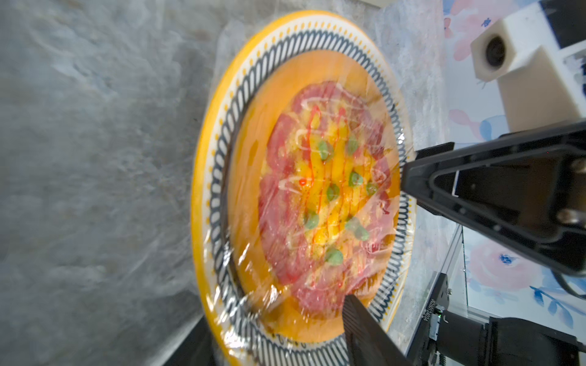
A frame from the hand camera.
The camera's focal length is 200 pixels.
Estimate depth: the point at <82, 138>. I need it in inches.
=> Looks like 2.9 inches.
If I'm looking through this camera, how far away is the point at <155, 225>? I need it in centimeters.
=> Depth: 8.8 centimeters.
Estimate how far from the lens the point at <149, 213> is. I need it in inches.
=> 3.4 inches.
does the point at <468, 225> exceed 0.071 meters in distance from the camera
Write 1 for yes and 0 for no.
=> 1
